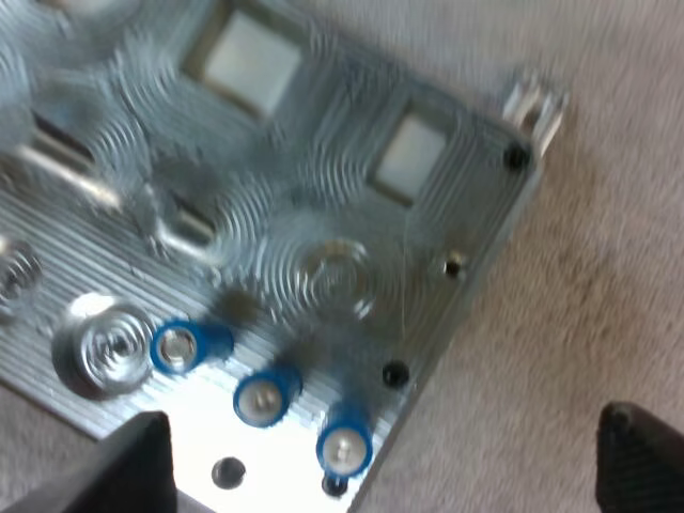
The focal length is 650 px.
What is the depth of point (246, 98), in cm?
25.9
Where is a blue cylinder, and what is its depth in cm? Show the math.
Position in the image: (264, 395)
Edges: (245, 378), (288, 409)
Apparent size = √((288 − 245)² + (409 − 378)²) = 53 px
Real size ≈ 1.7 cm
Distance = focal length × real size ÷ apparent size = 650 × 1.7 ÷ 53 = 20.8 cm
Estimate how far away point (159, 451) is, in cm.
9.8
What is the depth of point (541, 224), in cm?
31.1
